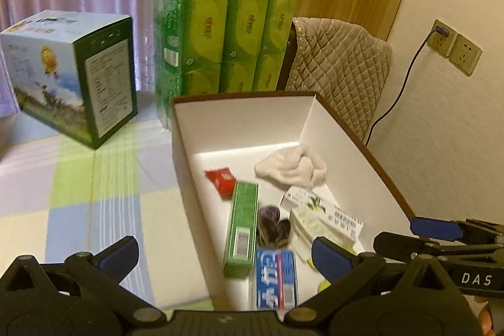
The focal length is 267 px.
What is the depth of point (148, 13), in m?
1.066
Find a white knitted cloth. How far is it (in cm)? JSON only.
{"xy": [291, 166], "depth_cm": 38.6}
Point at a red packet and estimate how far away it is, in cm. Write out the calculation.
Pixel: (220, 178)
Opposite edges: (215, 187), (233, 174)
Apparent size = sqrt((233 - 215)**2 + (187 - 174)**2) = 22 px
Actual size ~ 3.3 cm
Depth = focal length * actual size / apparent size = 267 * 3.3 / 22 = 40.0 cm
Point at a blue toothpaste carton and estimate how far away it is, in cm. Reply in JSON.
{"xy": [275, 278], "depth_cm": 29.1}
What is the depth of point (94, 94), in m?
0.363
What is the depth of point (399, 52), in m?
0.642
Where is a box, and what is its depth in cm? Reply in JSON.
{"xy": [351, 137], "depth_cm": 36.4}
